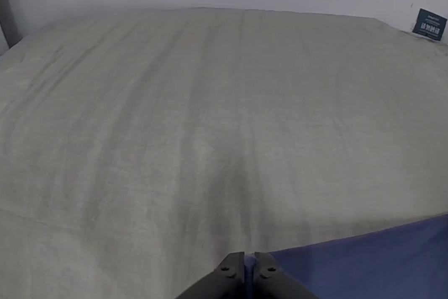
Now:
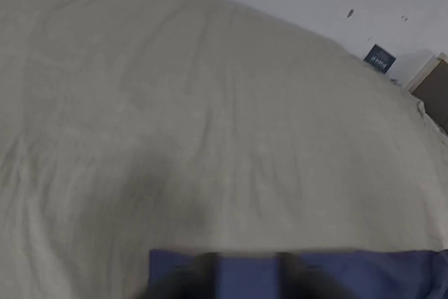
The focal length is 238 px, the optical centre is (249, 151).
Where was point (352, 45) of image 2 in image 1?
[396, 18]
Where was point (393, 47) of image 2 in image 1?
[440, 7]
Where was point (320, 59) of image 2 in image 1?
[369, 54]
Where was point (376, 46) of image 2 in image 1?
[422, 11]
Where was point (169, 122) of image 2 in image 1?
[159, 290]
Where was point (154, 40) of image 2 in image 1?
[127, 125]
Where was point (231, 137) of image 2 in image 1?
hidden
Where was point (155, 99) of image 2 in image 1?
[134, 247]
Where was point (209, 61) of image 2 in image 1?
[210, 134]
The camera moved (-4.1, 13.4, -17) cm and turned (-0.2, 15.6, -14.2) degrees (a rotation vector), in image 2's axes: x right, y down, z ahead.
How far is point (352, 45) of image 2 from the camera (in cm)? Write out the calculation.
Match in image 1: (396, 18)
Lens distortion: too large to triangulate
Depth ≈ 107.4 cm
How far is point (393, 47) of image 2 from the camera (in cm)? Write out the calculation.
Match in image 1: (440, 7)
Lens distortion: too large to triangulate
Depth ≈ 106.0 cm
